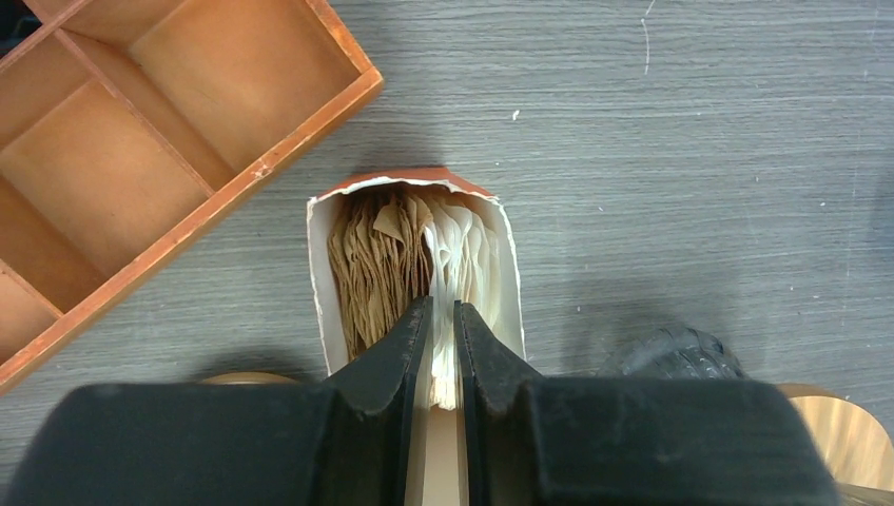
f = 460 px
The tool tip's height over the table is 114 mm.
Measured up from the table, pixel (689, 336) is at 25 mm.
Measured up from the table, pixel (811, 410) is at 106 mm.
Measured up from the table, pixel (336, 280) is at 99 mm.
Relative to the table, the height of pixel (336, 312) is 104 mm.
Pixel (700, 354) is 37 mm above the table.
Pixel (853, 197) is 0 mm above the table.
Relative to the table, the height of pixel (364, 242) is 101 mm.
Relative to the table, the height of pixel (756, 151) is 0 mm.
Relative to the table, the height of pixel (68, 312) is 48 mm.
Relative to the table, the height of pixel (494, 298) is 104 mm.
